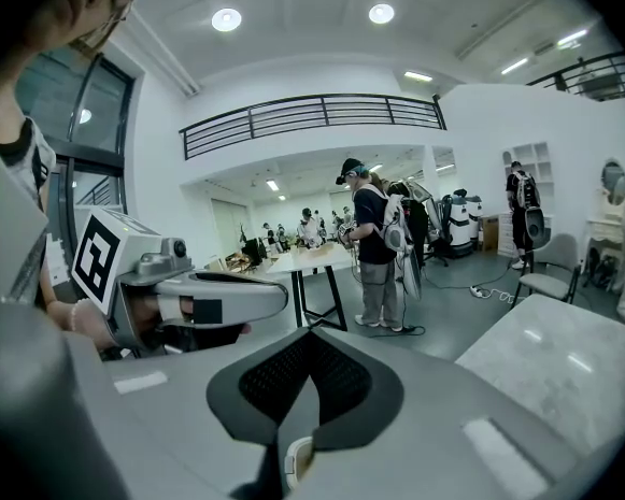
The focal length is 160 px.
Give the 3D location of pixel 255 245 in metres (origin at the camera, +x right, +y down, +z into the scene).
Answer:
(-1.976, -0.150, 5.474)

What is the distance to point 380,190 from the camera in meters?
1.170

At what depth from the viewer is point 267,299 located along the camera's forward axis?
12.5 cm

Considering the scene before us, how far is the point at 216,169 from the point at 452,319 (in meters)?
4.302

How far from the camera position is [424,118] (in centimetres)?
284.2

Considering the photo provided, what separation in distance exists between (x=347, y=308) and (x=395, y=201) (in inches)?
51.12

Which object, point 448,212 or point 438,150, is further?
point 438,150

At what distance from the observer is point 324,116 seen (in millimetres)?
2755

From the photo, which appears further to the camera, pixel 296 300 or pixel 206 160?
pixel 206 160

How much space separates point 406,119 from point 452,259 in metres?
3.219

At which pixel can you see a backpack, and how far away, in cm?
[393, 237], 106.5 cm

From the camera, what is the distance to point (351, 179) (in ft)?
4.008

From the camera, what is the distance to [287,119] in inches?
108.86

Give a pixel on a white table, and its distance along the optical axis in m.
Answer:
(296, 263), 1.358 m

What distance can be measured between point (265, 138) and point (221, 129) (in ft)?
3.560

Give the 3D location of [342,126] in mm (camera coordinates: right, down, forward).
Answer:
(595, -2449, 2745)

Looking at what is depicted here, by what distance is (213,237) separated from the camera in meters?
3.996

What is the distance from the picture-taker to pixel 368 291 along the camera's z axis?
52.43 inches

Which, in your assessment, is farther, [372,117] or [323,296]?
[372,117]
